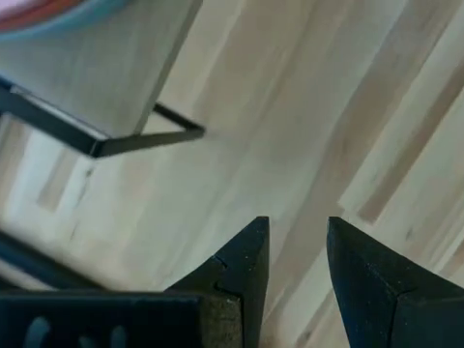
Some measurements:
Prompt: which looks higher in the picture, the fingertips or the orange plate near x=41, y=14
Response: The orange plate near x=41, y=14

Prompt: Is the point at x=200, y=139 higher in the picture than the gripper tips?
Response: Yes

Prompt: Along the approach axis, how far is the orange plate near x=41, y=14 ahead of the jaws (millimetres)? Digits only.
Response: 45

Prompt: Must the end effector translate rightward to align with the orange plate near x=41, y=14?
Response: No

